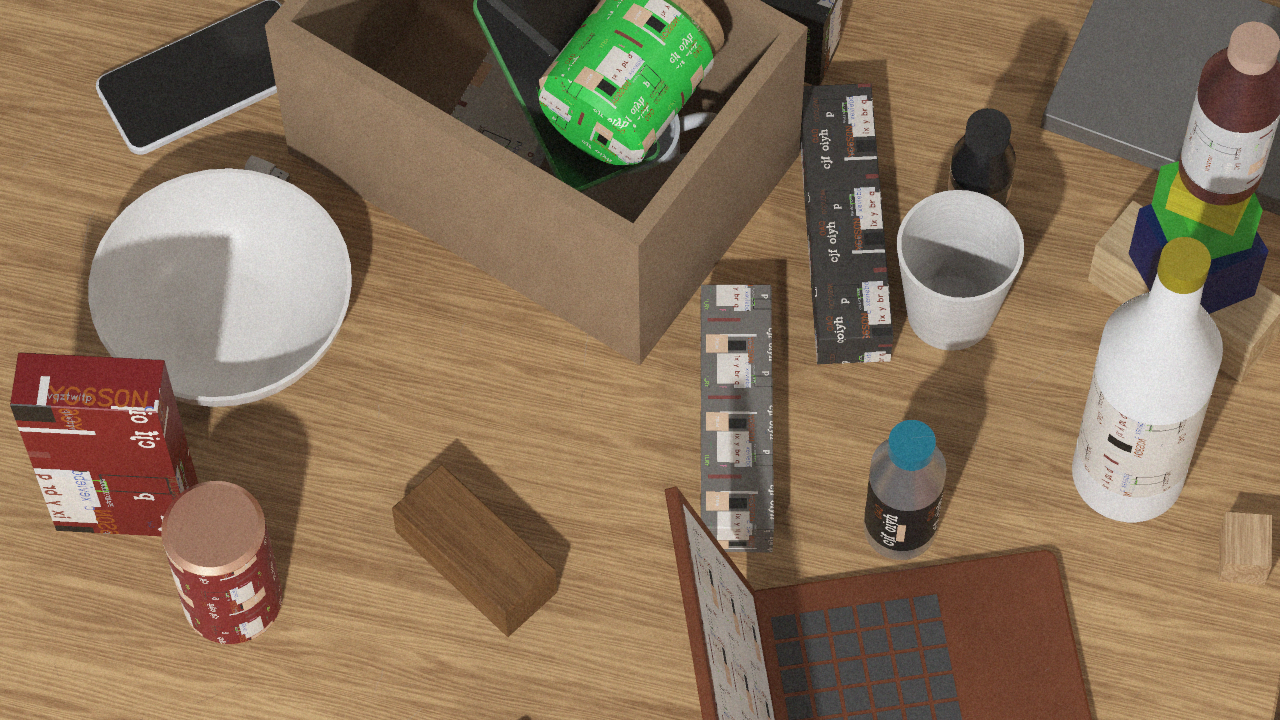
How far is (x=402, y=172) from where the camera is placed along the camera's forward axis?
2.45 meters

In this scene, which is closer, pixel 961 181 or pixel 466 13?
pixel 961 181

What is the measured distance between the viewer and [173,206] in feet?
8.15

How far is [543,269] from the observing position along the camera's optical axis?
2.44 meters

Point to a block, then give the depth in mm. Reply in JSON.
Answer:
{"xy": [475, 550], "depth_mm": 2363}

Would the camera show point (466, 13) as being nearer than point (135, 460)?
No

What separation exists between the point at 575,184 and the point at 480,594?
11.22 inches

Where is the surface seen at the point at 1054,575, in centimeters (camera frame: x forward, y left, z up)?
(238.4, -27.4, -14.3)

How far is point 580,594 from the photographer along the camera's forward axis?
7.853ft

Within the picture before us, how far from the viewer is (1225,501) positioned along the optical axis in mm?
2421

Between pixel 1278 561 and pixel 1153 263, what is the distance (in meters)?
0.21

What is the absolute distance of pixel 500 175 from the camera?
235.9cm

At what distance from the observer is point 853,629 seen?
7.769 feet

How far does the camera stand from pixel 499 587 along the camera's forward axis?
2352 millimetres

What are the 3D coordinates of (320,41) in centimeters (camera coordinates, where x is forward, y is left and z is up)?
(238.9, 21.2, 21.1)

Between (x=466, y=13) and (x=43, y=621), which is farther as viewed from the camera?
(x=466, y=13)

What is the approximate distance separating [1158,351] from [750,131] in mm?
338

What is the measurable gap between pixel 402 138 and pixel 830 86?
0.32 m
